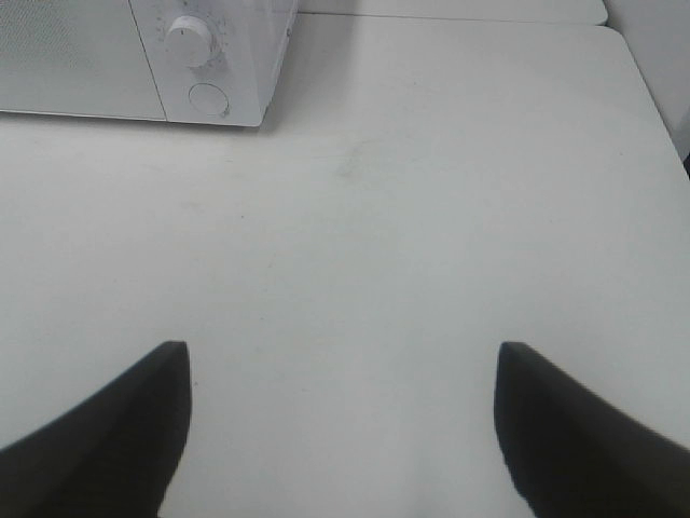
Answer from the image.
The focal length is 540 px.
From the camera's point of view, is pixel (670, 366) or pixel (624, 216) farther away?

Pixel (624, 216)

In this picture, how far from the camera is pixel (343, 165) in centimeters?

About 50.8 centimeters

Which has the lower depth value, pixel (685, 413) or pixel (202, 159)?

Pixel (685, 413)

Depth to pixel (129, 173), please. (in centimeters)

About 49.9 centimeters

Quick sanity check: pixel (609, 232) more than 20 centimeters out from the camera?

Yes

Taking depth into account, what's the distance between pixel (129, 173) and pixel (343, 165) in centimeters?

About 19.7 centimeters

